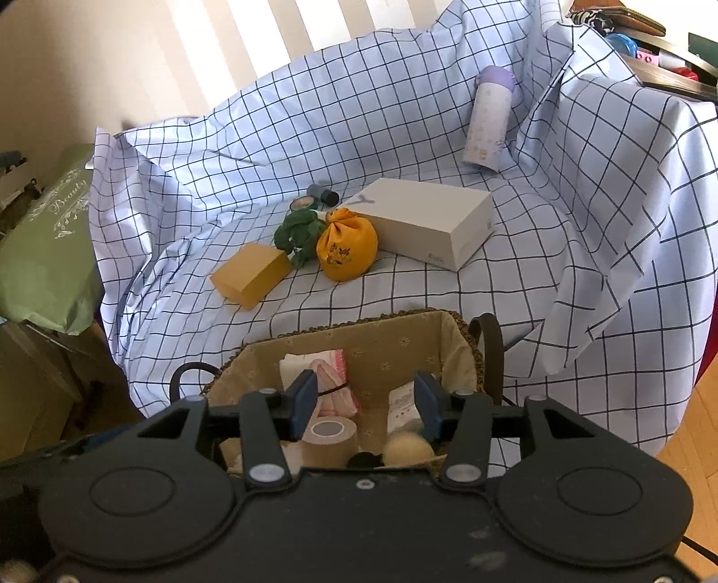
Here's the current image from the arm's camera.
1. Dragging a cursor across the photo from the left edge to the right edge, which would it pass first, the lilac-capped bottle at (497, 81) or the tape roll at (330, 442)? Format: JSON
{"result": "the tape roll"}
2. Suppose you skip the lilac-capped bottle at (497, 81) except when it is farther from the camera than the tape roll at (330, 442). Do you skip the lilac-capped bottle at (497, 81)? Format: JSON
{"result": "no"}
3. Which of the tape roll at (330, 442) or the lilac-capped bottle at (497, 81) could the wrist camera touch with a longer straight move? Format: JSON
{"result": "the lilac-capped bottle"}
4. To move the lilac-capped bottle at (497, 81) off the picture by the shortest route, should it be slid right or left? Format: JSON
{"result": "right"}
